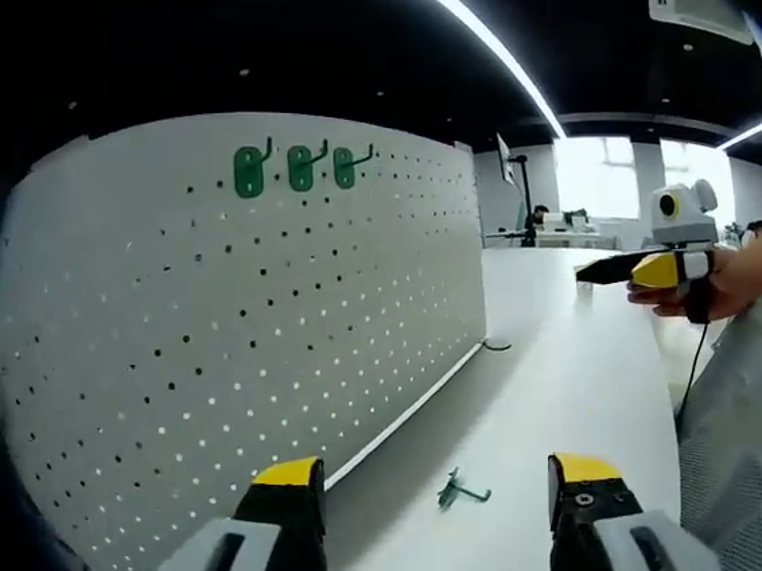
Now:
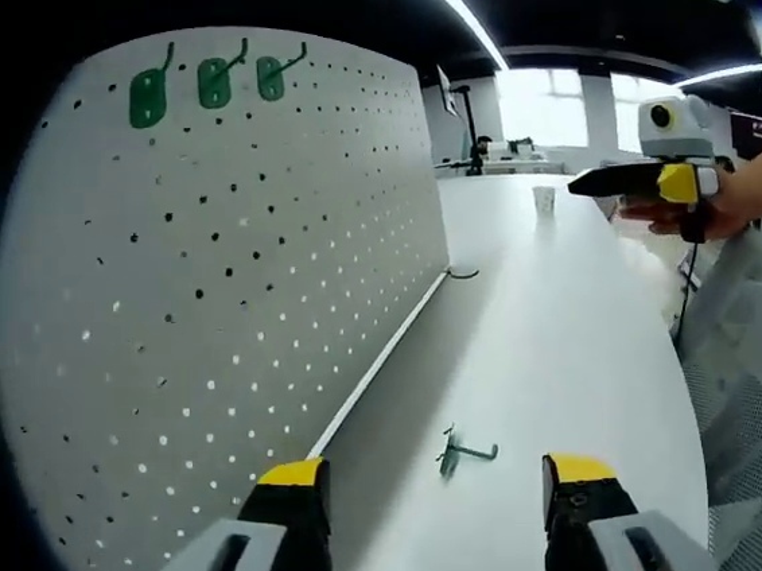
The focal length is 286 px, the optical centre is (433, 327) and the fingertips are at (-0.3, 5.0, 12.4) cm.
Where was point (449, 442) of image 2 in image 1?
[451, 481]
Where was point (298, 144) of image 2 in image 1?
[364, 226]
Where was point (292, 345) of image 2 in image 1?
[322, 396]
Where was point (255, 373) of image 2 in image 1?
[286, 413]
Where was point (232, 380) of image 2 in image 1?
[266, 414]
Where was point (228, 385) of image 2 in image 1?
[262, 417]
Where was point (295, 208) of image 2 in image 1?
[357, 278]
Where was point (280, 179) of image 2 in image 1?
[348, 255]
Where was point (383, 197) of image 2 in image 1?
[431, 272]
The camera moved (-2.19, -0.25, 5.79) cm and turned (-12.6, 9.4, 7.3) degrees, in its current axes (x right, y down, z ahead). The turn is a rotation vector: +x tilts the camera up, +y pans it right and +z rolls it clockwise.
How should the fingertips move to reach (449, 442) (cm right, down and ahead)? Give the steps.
Same point in image 1: (451, 481)
Lens distortion: too large to triangulate
Depth: about 22.0 cm
Right of the camera: about 1.4 cm
Down from the camera: about 9.4 cm
Offset = (right, down, depth) - fingertips = (1.4, 9.4, 22.0) - (-0.3, 5.0, 12.4) = (1.7, 4.4, 9.6) cm
Between the fingers? no
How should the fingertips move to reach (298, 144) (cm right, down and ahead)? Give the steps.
Same point in image 1: (364, 226)
Lens distortion: too large to triangulate
Depth: about 17.3 cm
Right of the camera: about -10.7 cm
Down from the camera: about -14.5 cm
Offset = (right, down, depth) - fingertips = (-10.7, -14.5, 17.3) - (-0.3, 5.0, 12.4) = (-10.4, -19.5, 4.9) cm
Between the fingers? no
